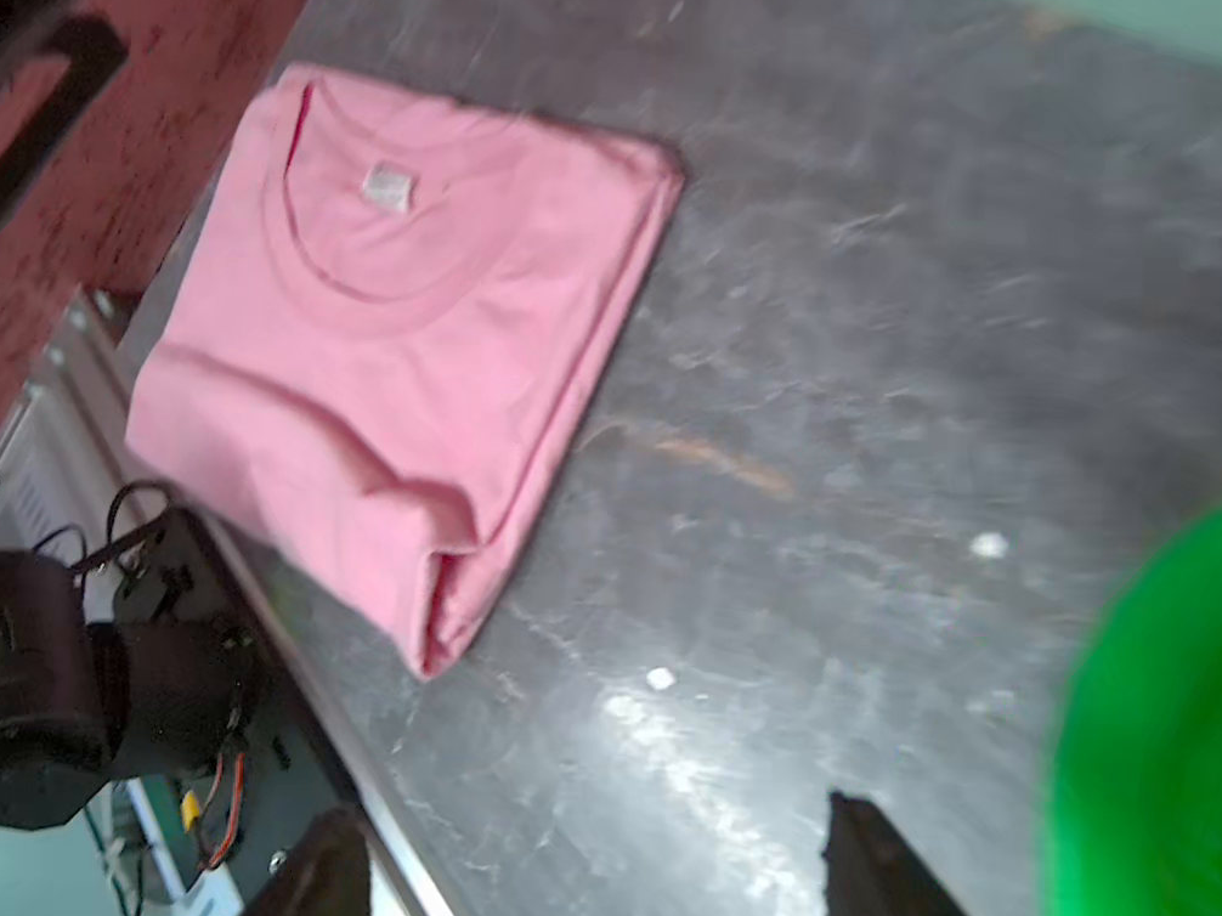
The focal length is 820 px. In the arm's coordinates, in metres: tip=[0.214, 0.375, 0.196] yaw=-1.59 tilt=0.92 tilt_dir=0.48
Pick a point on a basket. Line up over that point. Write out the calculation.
Basket: at (1169, 710)
Spot straight below the gripper: (916, 746)
Gap right in the image ≈ 0.061 m
Gap up in the image ≈ 0.013 m
Image right, in the arm's axes = (cos(yaw), sin(yaw)) = (cos(-1.59), sin(-1.59)) = (-0.019, -1.000)
Image up, in the arm's axes = (-sin(yaw), cos(yaw)) = (1.000, -0.019)
Move = gap right * image right + gap up * image up = 0.061 * (-0.019, -1.000) + 0.013 * (1.000, -0.019) = (0.012, -0.061) m
Target = tip + move = (0.214, 0.375) + (0.012, -0.061) = (0.226, 0.314) m
Distance to move = sqrt(0.012^2 + (-0.061)^2) = 0.062 m
Already lined up (within 0.02 m)? 0.062 >= 0.02, so no
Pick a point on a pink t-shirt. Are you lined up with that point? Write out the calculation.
Pink t-shirt: at (423, 254)
Spot straight below the gripper: (916, 746)
Gap right in the image ≈ -0.190 m
Gap up in the image ≈ 0.189 m
Image right, in the arm's axes = (cos(yaw), sin(yaw)) = (cos(-1.59), sin(-1.59)) = (-0.019, -1.000)
Image up, in the arm's axes = (-sin(yaw), cos(yaw)) = (1.000, -0.019)
Move = gap right * image right + gap up * image up = -0.190 * (-0.019, -1.000) + 0.189 * (1.000, -0.019) = (0.193, 0.186) m
Target = tip + move = (0.214, 0.375) + (0.193, 0.186) = (0.407, 0.561) m
Distance to move = sqrt(0.193^2 + 0.186^2) = 0.268 m
Lined up (within 0.02 m)? 0.268 >= 0.02, so no
